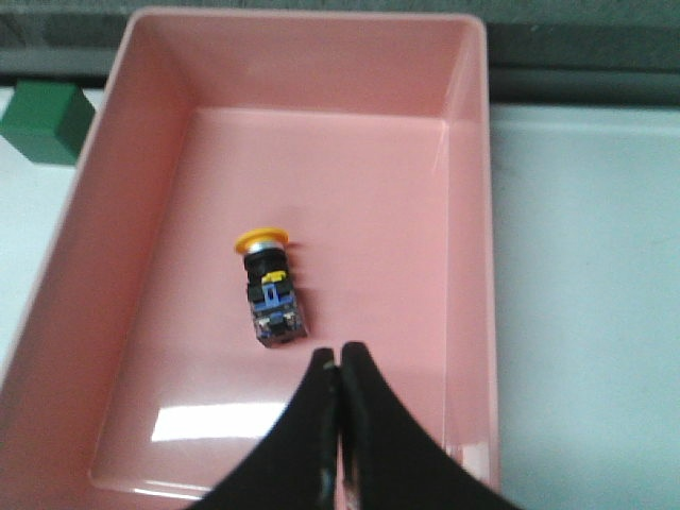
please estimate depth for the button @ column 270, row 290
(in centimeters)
Its depth is about 33.3 centimeters.
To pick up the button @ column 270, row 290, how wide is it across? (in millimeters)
It measures about 31 millimeters.
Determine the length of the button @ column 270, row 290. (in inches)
It comes to about 3.1 inches.
